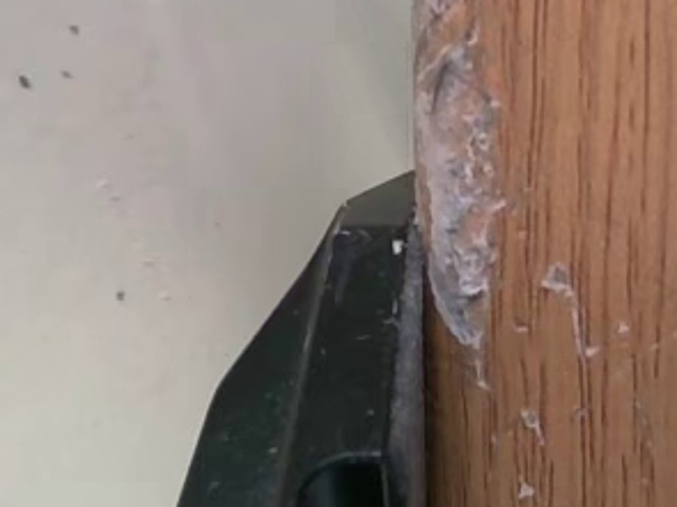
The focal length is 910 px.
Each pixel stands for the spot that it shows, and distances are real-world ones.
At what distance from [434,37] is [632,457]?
0.116ft

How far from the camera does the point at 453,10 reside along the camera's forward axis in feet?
0.21

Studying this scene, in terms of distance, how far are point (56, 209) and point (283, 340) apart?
5.40 inches

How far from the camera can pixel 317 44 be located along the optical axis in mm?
308

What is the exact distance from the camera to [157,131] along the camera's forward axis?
226 millimetres

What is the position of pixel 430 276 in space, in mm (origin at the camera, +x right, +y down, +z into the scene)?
(7, 2, 72)

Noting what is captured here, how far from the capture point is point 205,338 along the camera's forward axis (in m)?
0.23

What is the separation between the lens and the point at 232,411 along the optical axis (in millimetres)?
65

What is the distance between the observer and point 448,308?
7.0 centimetres

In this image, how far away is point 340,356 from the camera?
0.07 metres

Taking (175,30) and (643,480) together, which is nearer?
(643,480)

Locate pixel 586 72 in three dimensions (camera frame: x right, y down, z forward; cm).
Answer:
(1.8, -1.3, 6.2)

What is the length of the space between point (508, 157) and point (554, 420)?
0.02 meters

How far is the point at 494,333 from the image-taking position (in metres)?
0.07

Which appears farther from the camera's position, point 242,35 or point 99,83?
point 242,35

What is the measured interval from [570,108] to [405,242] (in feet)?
0.06

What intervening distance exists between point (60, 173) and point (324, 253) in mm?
134

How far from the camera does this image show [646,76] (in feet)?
0.20

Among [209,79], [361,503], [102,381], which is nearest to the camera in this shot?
[361,503]

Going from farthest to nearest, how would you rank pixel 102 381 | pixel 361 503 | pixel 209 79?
1. pixel 209 79
2. pixel 102 381
3. pixel 361 503

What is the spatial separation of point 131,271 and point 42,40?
5.3 centimetres

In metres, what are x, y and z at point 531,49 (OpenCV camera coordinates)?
(0.014, -0.015, 0.062)

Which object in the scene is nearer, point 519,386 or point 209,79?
point 519,386
